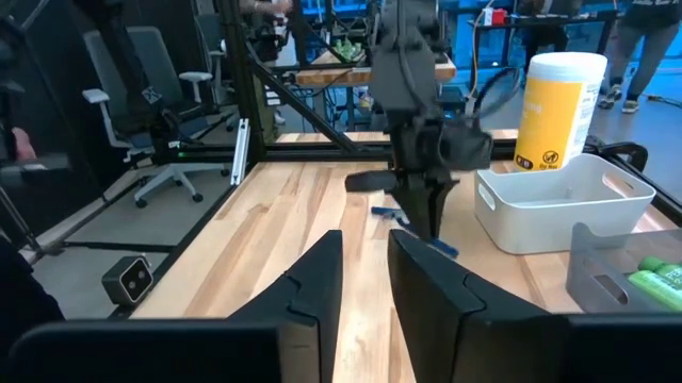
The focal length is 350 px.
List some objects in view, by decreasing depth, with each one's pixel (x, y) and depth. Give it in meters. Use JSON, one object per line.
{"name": "gray office chair", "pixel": [209, 27], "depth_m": 3.071}
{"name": "gray office chair", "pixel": [150, 48], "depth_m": 2.185}
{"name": "yellow wipes canister", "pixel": [562, 88], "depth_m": 0.536}
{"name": "white plastic bin", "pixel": [522, 213], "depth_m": 0.426}
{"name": "black cube camera", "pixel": [126, 283], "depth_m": 0.416}
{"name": "green bottle", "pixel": [655, 286], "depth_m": 0.365}
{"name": "gray plastic bin", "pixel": [599, 268], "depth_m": 0.338}

